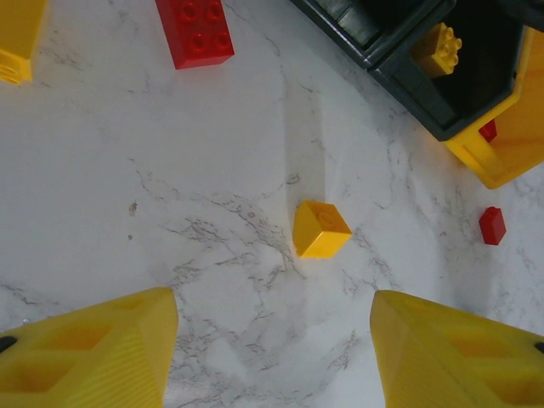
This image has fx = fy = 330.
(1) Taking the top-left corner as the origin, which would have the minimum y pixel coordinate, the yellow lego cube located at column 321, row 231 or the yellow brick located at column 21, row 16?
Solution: The yellow brick
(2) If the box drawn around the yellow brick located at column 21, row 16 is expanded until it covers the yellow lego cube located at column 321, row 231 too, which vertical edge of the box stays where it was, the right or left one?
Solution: Left
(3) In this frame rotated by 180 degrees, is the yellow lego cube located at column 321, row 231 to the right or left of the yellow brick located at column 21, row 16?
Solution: Left
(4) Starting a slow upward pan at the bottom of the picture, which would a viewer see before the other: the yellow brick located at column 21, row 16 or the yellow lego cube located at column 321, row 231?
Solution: The yellow lego cube
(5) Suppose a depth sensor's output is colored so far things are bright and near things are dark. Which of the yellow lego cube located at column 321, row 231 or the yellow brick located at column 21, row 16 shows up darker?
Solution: The yellow brick
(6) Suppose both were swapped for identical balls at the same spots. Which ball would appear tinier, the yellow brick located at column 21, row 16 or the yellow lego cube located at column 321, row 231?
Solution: The yellow lego cube
